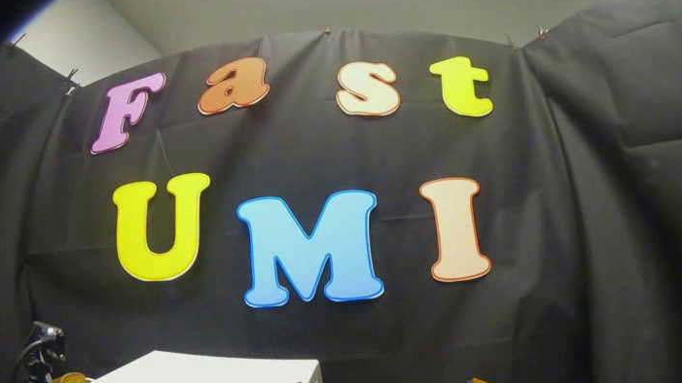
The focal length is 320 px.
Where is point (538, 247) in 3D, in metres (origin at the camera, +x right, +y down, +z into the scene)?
(0.461, 0.130, 0.612)

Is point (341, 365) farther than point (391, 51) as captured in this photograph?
No

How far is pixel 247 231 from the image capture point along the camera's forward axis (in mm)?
725

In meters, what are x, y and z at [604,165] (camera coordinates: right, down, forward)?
(0.555, -0.104, 0.497)

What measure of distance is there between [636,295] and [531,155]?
46.8 cm

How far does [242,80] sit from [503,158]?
2.550 feet

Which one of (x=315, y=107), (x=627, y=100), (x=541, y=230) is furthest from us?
(x=315, y=107)

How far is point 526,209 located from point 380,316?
0.463m

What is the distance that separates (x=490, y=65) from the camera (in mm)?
829

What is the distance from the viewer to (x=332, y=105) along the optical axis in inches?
32.29

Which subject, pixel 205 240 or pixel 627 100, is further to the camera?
pixel 205 240

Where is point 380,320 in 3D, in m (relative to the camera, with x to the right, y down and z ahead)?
(0.087, 0.331, 0.646)

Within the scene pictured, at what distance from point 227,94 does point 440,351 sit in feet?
3.203

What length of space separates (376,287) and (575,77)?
782mm

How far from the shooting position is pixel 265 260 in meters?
0.704

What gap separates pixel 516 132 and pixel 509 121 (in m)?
0.046

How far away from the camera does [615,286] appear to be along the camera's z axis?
411 millimetres

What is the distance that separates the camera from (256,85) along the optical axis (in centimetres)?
85.1

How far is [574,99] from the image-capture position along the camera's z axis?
0.577m

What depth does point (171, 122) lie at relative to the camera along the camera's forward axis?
2.690ft

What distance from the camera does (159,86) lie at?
860 millimetres

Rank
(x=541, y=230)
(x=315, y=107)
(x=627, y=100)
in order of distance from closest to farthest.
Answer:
(x=627, y=100), (x=541, y=230), (x=315, y=107)

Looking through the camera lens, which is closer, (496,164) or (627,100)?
(627,100)
